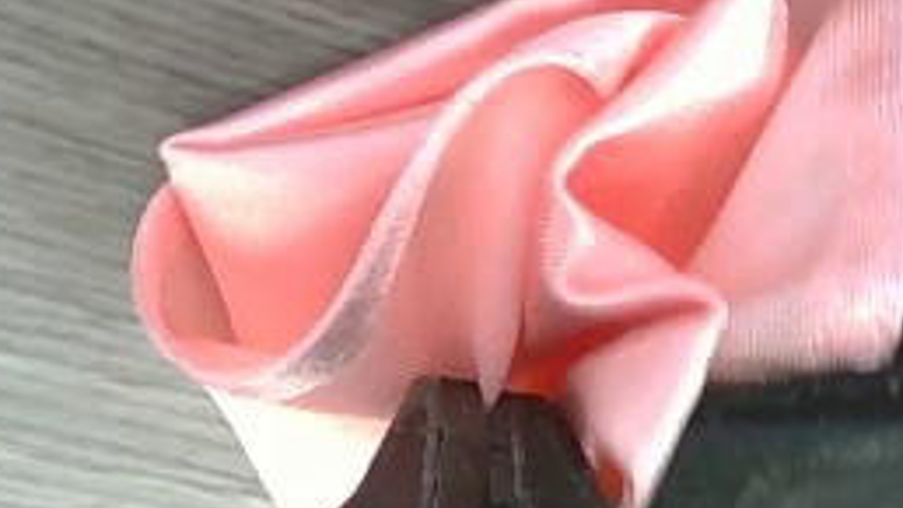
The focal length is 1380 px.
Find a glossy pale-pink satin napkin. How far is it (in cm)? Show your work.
Pixel: (624, 190)
Opposite edges: (476, 13), (667, 465)
Size in the image = √((667 − 476)² + (465 − 13)²) = 491 px
Real size ≈ 5.2 cm
Depth = focal length × real size / size in the image = 1380 × 5.2 / 491 = 14.6 cm
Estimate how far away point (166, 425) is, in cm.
16.6
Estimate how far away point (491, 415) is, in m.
0.138
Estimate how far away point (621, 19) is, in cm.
14.5
